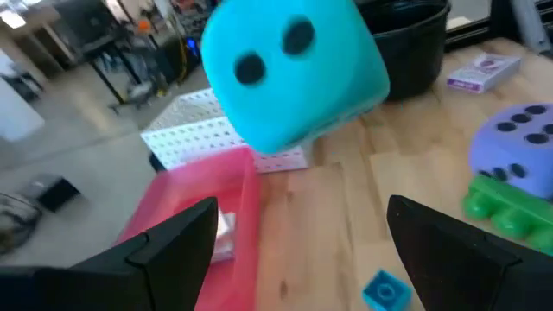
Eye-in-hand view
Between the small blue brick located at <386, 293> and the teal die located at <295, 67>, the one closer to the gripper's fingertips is the teal die.
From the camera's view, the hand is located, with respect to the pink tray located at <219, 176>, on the right.
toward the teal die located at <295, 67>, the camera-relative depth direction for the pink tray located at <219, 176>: closer
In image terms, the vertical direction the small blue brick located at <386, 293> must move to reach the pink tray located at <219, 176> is up.
